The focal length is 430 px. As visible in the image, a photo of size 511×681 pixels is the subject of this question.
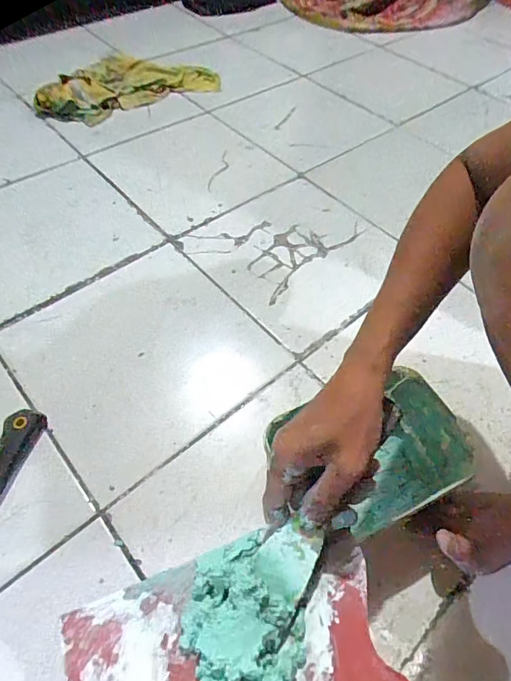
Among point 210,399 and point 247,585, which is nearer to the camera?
point 247,585

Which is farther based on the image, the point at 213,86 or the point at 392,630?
the point at 213,86

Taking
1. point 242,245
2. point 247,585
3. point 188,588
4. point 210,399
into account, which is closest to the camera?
point 247,585

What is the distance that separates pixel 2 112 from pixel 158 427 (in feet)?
2.55

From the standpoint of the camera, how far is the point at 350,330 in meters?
0.60

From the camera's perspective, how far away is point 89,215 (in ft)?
2.36

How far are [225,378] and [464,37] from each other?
919 mm

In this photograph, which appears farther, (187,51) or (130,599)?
(187,51)

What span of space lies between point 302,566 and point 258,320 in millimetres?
363

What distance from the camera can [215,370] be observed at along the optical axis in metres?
0.56

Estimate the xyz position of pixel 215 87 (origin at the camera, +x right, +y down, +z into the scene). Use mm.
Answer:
(-86, -538, 911)

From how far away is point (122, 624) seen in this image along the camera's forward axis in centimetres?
28.8

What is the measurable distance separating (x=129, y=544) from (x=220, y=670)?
0.690 feet

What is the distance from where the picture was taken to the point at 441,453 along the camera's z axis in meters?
0.45

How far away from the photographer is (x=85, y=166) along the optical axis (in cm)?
78.1

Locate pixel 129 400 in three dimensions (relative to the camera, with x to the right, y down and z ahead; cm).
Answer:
(-15.7, 7.5, 53.7)

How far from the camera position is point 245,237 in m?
0.69

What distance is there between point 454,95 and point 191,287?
842 mm

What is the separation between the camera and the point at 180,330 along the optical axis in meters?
0.59

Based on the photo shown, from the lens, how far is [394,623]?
1.363ft

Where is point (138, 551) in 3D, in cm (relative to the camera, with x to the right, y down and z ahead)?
(-12.1, 21.7, 44.0)

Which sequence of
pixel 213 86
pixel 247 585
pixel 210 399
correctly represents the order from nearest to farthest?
pixel 247 585
pixel 210 399
pixel 213 86

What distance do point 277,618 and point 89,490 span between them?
272mm
